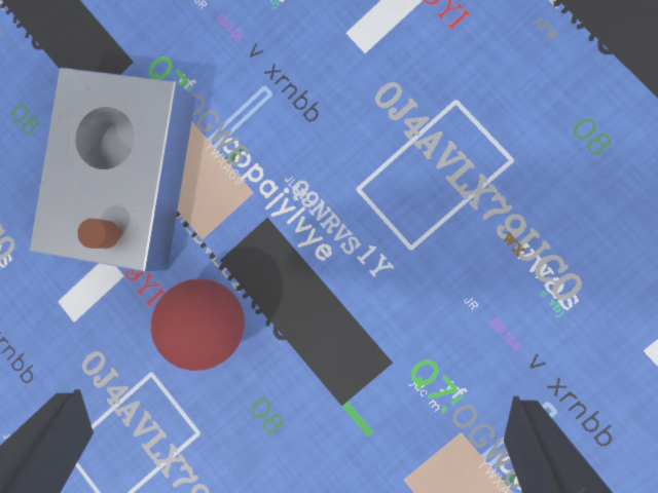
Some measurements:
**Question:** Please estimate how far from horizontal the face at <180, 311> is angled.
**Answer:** 22 degrees

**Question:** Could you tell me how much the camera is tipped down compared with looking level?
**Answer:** 82 degrees

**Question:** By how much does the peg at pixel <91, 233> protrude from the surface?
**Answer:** 0.9 centimeters

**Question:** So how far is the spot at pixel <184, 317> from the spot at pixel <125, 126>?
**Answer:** 8.7 centimeters

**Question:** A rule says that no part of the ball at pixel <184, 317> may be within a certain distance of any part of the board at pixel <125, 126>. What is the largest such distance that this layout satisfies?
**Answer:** 1.1 centimeters

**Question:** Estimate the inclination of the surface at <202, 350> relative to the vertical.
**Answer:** 53 degrees

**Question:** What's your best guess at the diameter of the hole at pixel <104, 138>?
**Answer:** 2.3 centimeters

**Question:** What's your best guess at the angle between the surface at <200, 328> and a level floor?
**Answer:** 24 degrees

